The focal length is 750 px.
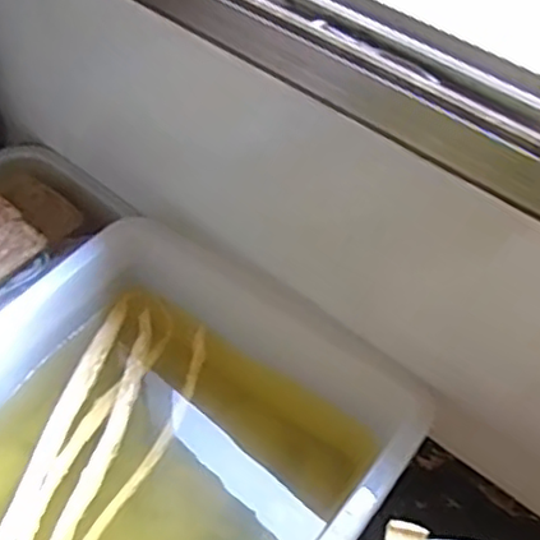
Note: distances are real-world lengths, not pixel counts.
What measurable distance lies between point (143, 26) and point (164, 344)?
32.6 cm

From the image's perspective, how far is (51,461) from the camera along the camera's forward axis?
0.670 m

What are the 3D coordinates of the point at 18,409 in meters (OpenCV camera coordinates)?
(-0.252, 0.139, 0.721)

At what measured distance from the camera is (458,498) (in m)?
0.723

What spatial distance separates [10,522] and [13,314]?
19.3 cm

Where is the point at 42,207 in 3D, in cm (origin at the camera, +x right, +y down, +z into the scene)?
(-26.9, -7.4, 87.6)

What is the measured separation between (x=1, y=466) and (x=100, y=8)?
18.34 inches

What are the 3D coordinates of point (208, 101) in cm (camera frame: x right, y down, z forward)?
(-7.1, -18.3, 85.6)

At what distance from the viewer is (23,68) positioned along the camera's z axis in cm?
79.2

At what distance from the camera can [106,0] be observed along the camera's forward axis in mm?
761

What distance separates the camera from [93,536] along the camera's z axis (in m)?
0.641

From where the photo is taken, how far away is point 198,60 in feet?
2.729

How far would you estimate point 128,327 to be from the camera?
0.769 meters

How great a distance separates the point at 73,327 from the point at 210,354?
0.471ft

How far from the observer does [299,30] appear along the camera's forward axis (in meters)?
0.581

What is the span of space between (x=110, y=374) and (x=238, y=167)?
11.62 inches

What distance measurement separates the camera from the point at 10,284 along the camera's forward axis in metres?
0.748

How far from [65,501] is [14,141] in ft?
1.374
